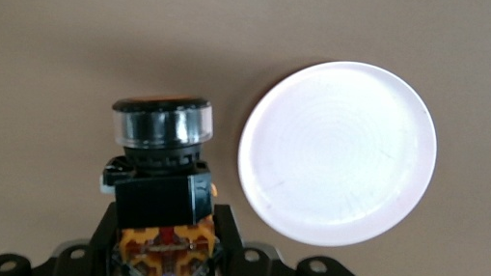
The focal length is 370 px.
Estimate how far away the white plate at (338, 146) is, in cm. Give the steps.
True size ~ 18.6 cm
Edge pixels: (238, 153), (435, 153)
Size in pixels = 435 - 238 = 197 px
Depth = focal length * true size / size in pixels = 370 * 18.6 / 197 = 34.9 cm
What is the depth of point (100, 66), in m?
0.36
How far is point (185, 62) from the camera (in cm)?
35.6
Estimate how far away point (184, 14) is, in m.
0.35
